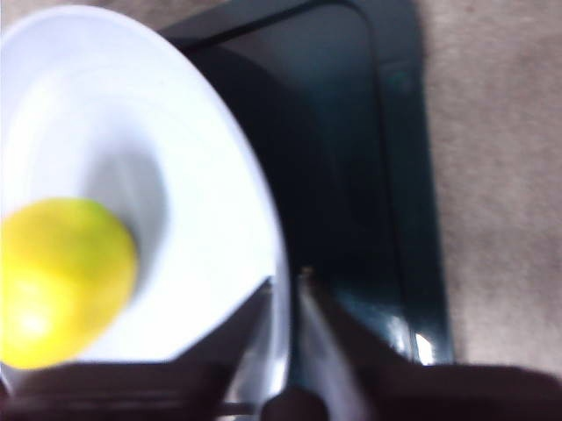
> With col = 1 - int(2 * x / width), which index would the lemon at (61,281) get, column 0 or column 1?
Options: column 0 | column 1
column 1
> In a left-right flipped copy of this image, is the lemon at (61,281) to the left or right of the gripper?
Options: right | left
right
